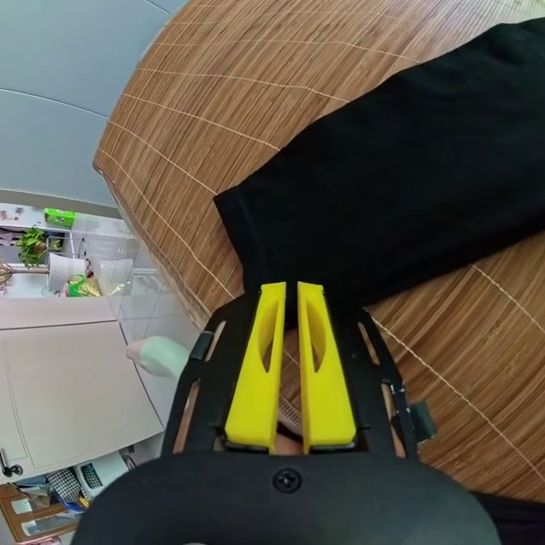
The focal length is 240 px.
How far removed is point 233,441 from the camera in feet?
0.190

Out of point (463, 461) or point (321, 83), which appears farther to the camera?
point (321, 83)

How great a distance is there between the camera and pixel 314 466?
0.044 meters

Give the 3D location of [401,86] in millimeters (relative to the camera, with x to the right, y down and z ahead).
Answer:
(109, -166, 158)

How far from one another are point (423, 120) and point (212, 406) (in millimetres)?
231

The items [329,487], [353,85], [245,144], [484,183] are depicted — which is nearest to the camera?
[329,487]

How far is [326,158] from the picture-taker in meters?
0.204

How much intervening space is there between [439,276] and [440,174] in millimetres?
79

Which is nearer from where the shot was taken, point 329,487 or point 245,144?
point 329,487

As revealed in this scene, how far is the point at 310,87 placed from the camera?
0.222 metres

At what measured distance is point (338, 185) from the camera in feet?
0.652

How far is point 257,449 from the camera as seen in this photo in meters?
0.056

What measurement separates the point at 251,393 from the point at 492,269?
18.8cm

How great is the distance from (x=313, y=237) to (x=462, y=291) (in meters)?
0.133

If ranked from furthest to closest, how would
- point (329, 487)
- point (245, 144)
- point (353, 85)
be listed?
1. point (245, 144)
2. point (353, 85)
3. point (329, 487)

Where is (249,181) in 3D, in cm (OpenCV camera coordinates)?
(-2.5, -9.9, 25.4)

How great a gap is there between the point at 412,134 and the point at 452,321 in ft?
0.501

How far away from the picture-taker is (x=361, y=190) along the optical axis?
0.613 feet

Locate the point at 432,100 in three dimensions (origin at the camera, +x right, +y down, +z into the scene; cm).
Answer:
(12.8, -14.5, 14.4)

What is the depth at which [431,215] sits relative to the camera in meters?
0.155

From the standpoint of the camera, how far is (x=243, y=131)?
0.920ft

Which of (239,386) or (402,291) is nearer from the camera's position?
(239,386)

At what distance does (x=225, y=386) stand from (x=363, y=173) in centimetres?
18.8
